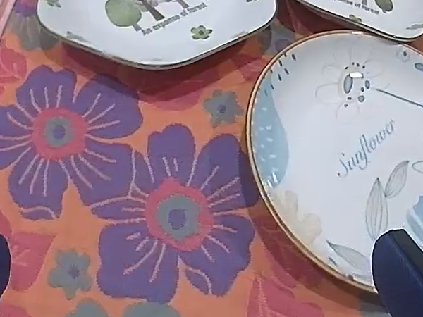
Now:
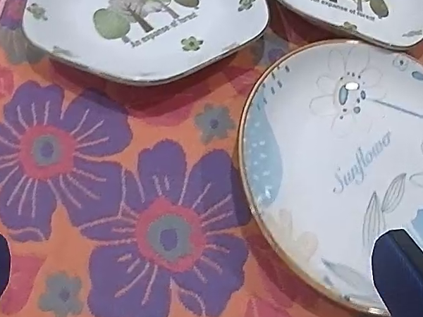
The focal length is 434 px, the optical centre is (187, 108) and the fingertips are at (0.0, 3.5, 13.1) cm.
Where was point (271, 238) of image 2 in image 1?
[278, 218]
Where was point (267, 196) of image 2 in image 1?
[274, 178]
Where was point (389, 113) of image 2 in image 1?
[392, 102]
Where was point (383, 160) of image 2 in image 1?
[386, 148]
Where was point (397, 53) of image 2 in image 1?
[400, 45]
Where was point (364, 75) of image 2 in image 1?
[368, 65]
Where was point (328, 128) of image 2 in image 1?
[333, 115]
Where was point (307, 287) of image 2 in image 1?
[312, 266]
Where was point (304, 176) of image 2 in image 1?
[310, 160]
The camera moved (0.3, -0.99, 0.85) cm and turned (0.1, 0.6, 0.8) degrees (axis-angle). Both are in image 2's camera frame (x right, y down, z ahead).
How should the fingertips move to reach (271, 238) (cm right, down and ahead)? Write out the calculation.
Same point in image 1: (278, 218)
Lens distortion: too large to triangulate
Depth by eye ≈ 21.7 cm
Right of the camera ≈ 4.4 cm
Down from the camera ≈ 6.8 cm
From the fingertips = (right, down, depth) - fingertips = (4.4, 6.8, 21.7) - (0.0, 3.5, 13.1) = (4.4, 3.3, 8.6) cm
Is that point where the fingertips would close? no
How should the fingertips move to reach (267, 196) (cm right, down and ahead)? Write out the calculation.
Same point in image 1: (274, 178)
Lens distortion: small
Without the rotation = (274, 178) rotated by (-0.1, -0.6, -0.8) degrees = (270, 177)
Disparity in y = 177 - 196 = -19 px
Pixels from centre = 177 - 108 = 69 px
Depth = (focal length * move down - pixels from centre * move ahead) / disparity = (434 * (-0.99) - 69 * 0.85) / (-19) = (-429.66 - 58.65) / (-19) = -488.31 / (-19) = 25.7 cm
Right of the camera ≈ 4.9 cm
Down from the camera ≈ 5.4 cm
From the fingertips = (right, down, depth) - fingertips = (4.9, 5.4, 25.7) - (0.0, 3.5, 13.1) = (4.9, 1.9, 12.6) cm
Is that point where the fingertips would close? no
